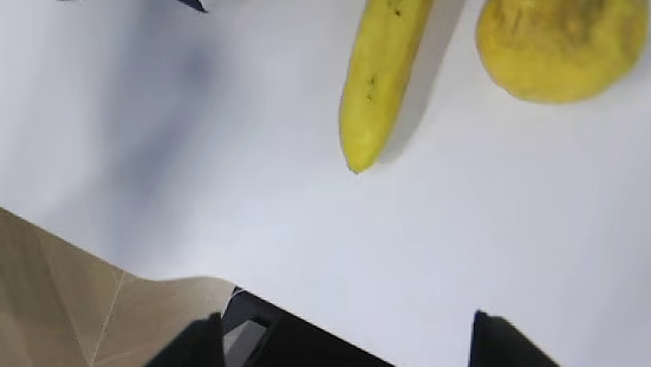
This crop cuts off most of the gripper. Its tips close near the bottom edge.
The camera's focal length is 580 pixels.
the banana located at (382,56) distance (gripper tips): 199 mm
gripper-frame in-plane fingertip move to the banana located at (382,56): 23 mm right and 35 mm up
